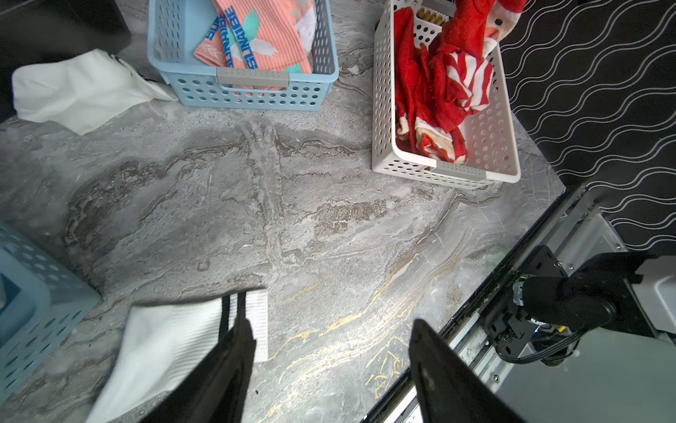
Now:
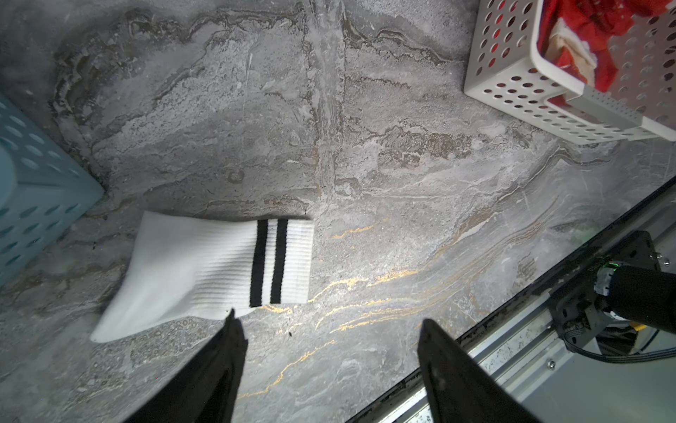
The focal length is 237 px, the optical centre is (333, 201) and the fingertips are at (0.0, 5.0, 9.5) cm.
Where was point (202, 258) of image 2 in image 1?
[178, 337]
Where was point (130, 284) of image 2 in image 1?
[118, 371]
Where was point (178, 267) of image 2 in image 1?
[158, 349]
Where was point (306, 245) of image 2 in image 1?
[262, 310]
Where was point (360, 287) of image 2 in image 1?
[313, 338]
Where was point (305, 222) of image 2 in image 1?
[260, 291]
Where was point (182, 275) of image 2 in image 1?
[162, 355]
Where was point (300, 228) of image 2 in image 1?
[256, 297]
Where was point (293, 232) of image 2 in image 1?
[250, 301]
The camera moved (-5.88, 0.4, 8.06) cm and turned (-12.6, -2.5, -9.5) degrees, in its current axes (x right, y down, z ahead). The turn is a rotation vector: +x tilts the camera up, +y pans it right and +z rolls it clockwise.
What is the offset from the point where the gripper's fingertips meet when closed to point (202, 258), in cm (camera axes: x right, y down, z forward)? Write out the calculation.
In image 1: (178, 337)
Lens distortion: small
Corrected for the turn = (178, 337) rotated by (12.6, 2.5, 9.5) degrees = (190, 249)
Disparity in x = 190 - 202 = -12 px
Pixels from centre = 190 - 333 = -143 px
Depth = (focal length · move right - pixels from centre · move ahead) / disparity = (237 · (-5.88) - (-143) · 8.06) / (-12) = (-1393.56 - (-1152.58)) / (-12) = -240.98 / (-12) = 20.1 cm
Right of the camera ≈ -11.2 cm
Down from the camera ≈ 4.5 cm
Offset = (right, down, depth) - fingertips = (-11.2, 4.5, 20.1) - (0.0, 5.0, 9.5) = (-11.2, -0.5, 10.6) cm
Would the fingertips close on that exact spot? no
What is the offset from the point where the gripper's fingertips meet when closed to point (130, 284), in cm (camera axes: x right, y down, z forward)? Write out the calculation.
In image 1: (118, 371)
Lens distortion: small, but non-square pixels can throw off triangulation
Depth ≈ 18.1 cm
Right of the camera ≈ -15.6 cm
Down from the camera ≈ 6.0 cm
Offset = (right, down, depth) - fingertips = (-15.6, 6.0, 18.1) - (0.0, 5.0, 9.5) = (-15.6, 1.0, 8.6) cm
Would the fingertips close on that exact spot? no
